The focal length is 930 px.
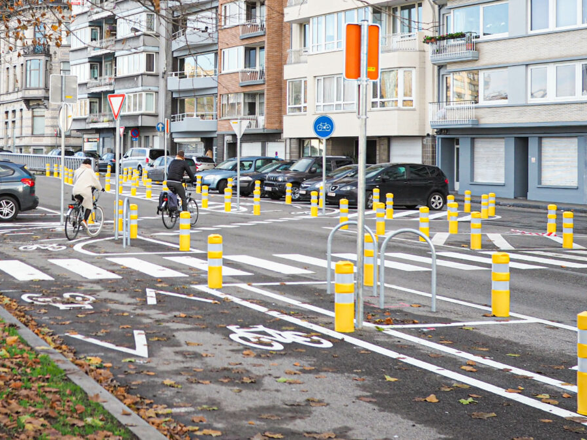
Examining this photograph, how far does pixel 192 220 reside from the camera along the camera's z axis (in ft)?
77.9

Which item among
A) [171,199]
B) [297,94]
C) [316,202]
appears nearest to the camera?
[171,199]

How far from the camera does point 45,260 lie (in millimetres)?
15731

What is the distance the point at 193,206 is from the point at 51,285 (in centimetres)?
1126

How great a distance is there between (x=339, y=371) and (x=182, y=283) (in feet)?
18.6

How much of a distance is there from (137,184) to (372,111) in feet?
41.4

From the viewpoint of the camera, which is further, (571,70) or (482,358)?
(571,70)

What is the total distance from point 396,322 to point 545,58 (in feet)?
103

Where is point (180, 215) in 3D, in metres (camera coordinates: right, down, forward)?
(-2.10, -0.09, 17.32)

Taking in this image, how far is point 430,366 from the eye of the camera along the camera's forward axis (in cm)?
811

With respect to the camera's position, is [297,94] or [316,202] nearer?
[316,202]

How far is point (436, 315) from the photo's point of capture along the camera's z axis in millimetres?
10863

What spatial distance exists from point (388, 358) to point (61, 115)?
1565cm

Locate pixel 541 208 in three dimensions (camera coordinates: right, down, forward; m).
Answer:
(9.54, -0.43, 35.69)

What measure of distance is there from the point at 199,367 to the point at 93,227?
13.0m

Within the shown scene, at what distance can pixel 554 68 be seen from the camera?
3894cm

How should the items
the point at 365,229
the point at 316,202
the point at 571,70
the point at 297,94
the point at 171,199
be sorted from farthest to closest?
the point at 297,94 > the point at 571,70 > the point at 316,202 > the point at 171,199 > the point at 365,229

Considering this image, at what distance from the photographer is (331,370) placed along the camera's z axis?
7917mm

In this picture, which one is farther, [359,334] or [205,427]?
[359,334]

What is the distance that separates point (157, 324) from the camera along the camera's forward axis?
9918 mm

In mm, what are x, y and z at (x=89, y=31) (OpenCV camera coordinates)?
(-17204, -15860, 78236)

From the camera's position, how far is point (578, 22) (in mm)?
37967

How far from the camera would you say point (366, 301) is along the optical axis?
11693 mm
